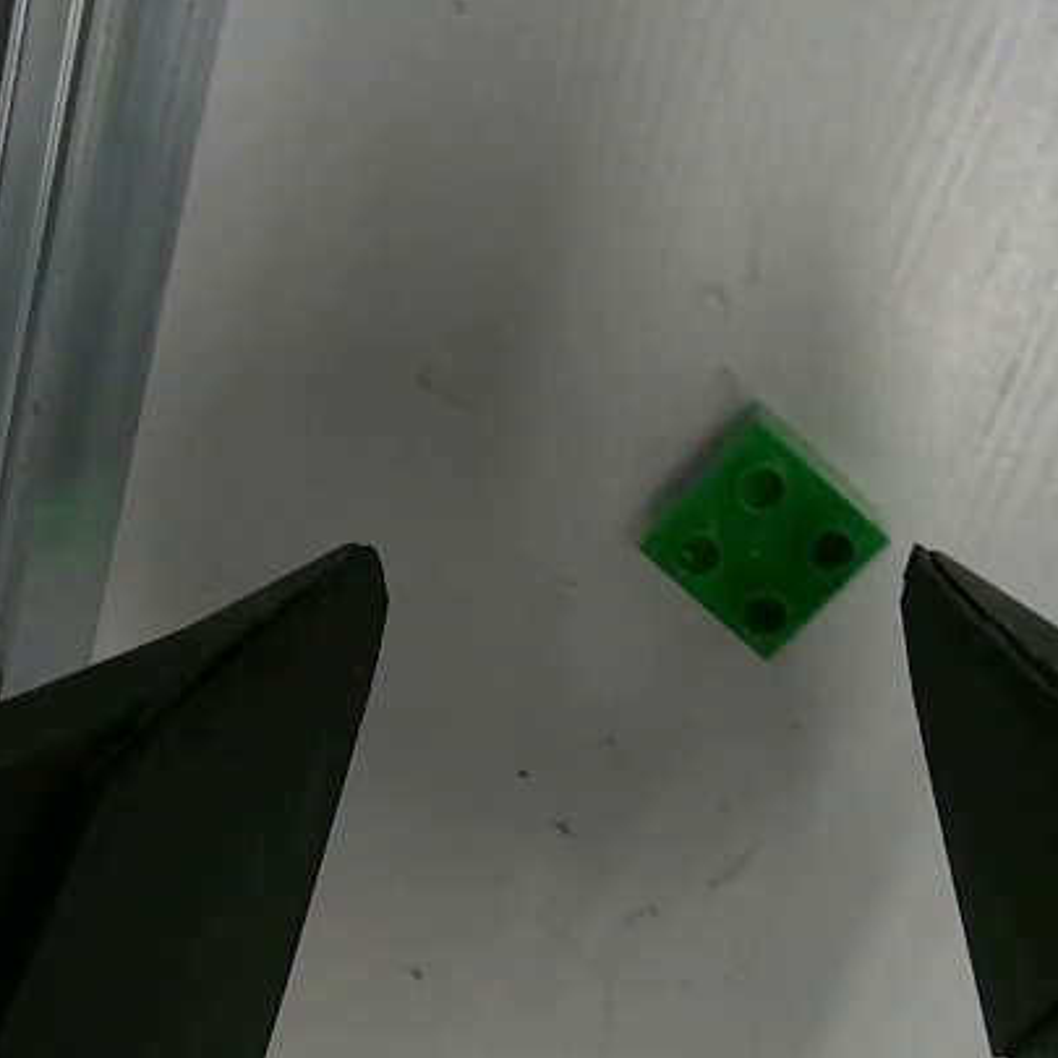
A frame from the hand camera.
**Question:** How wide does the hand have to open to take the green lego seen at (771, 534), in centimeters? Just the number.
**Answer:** 3.1

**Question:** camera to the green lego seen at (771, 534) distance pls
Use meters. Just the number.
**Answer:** 0.177

